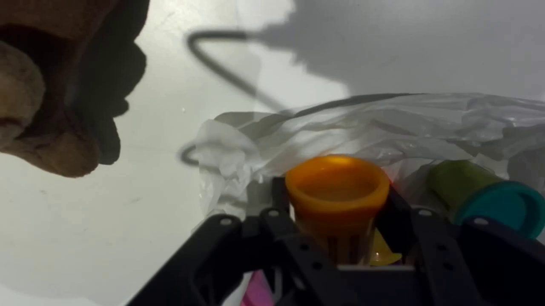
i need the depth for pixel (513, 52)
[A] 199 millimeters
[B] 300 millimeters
A
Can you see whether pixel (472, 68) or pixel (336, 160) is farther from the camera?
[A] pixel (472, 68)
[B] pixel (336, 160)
A
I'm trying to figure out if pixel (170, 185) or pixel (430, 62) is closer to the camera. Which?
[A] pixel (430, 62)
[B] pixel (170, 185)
A
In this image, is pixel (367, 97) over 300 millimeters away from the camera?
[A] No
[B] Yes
A
